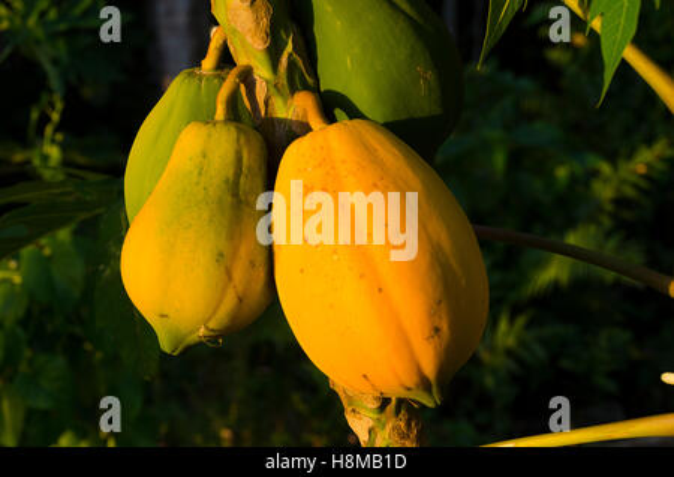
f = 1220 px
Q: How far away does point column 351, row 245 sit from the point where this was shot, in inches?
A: roughly 32.0 in
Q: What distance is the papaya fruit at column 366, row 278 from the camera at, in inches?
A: roughly 31.8 in
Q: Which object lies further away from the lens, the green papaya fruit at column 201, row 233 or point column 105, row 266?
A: point column 105, row 266
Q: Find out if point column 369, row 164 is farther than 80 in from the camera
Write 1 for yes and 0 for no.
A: 0
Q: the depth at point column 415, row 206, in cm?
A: roughly 82.4 cm
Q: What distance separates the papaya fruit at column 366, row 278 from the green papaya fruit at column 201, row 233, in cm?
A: roughly 12.3 cm
